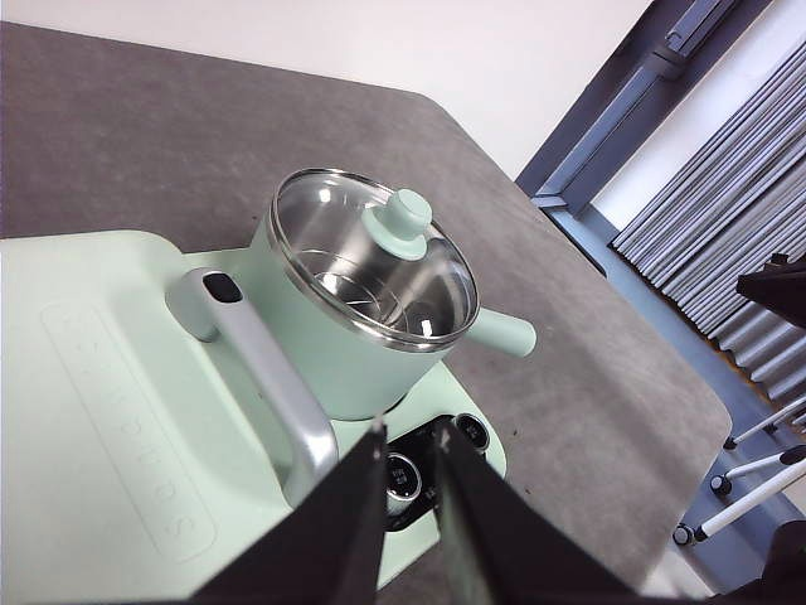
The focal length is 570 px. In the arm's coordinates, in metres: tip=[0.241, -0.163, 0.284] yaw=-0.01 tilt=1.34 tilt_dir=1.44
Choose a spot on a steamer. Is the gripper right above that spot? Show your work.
Steamer: at (364, 340)
Going straight down, the gripper lands: below the picture
Offset right in the picture ~ 0.027 m
Offset up in the picture ~ 0.173 m
Picture right, in the arm's axes = (cos(yaw), sin(yaw)) = (cos(-0.01), sin(-0.01)) = (1.000, -0.010)
Picture up, in the arm's axes = (-sin(yaw), cos(yaw)) = (0.010, 1.000)
Move = offset right * picture right + offset up * picture up = 0.027 * (1.000, -0.010) + 0.173 * (0.010, 1.000) = (0.029, 0.173) m
Target = tip + move = (0.241, -0.163) + (0.029, 0.173) = (0.270, 0.010) m
Length of the move = sqrt(0.029**2 + 0.173**2) = 0.175 m
Lined up (within 0.02 m)? 0.175 >= 0.02, so no
